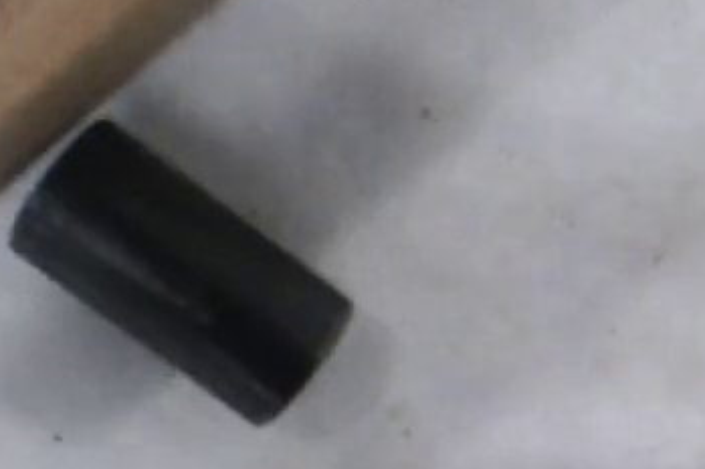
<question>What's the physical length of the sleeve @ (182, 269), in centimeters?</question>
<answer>About 3.4 cm</answer>
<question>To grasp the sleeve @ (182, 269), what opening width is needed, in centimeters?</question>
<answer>About 1.7 cm</answer>
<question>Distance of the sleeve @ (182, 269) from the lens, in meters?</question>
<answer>About 0.102 m</answer>
